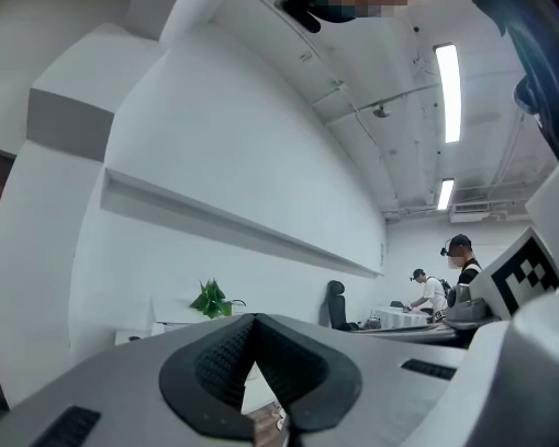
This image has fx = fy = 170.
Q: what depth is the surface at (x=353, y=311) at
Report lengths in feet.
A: 8.2 feet.
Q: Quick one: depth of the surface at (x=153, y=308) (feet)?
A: 1.3 feet.
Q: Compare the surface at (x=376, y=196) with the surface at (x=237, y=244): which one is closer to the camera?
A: The surface at (x=237, y=244).
